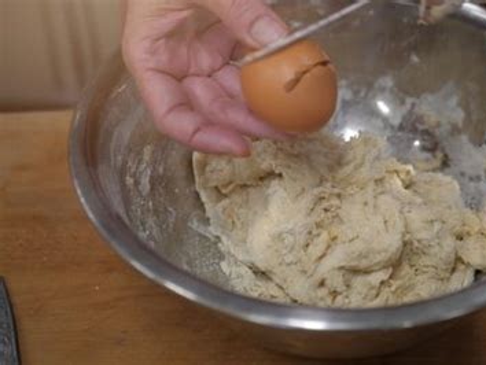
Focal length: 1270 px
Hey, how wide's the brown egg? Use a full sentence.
The brown egg is roughly 44 millimetres across.
